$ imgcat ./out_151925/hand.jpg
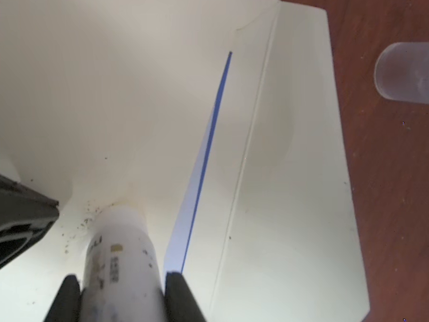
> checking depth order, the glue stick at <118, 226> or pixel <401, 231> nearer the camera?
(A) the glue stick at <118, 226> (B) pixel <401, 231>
(A)
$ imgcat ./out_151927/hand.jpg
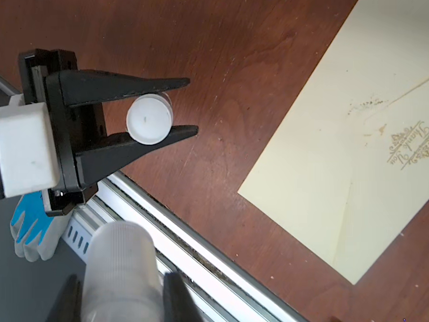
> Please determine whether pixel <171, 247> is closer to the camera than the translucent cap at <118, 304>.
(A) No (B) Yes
(A)
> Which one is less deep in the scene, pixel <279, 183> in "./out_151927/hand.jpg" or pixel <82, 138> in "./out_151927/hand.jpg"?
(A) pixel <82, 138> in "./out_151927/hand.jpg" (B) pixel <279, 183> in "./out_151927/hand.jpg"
(A)
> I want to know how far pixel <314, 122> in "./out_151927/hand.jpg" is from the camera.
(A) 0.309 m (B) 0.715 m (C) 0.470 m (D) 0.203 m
(A)
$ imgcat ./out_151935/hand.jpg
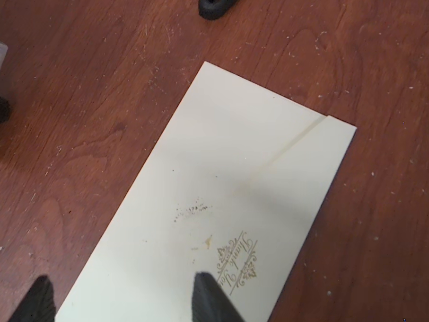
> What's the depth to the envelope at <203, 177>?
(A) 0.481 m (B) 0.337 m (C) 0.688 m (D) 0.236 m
(D)
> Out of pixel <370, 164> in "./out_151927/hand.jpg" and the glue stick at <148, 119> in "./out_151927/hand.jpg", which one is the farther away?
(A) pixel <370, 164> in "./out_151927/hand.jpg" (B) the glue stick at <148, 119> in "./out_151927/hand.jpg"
(A)
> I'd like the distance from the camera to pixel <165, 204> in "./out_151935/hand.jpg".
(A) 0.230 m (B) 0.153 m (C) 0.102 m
(A)
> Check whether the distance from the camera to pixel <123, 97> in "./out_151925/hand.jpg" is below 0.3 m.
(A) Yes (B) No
(A)
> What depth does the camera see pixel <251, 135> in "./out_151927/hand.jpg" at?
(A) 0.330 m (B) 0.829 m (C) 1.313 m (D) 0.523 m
(A)
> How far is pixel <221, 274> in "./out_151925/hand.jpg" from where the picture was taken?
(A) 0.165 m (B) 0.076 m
(A)
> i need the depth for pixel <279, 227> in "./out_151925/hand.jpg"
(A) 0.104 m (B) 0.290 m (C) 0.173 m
(C)
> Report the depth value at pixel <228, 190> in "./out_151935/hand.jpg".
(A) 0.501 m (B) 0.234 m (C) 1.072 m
(B)
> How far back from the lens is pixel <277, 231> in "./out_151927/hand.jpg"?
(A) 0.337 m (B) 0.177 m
(A)
